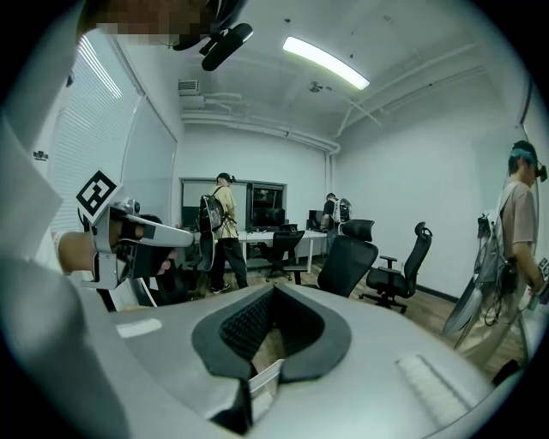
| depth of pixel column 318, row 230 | 2.80 m |
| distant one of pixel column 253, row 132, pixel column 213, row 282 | pixel column 253, row 132 |
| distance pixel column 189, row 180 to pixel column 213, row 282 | 1.95 m |
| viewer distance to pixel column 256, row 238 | 2.01 m |
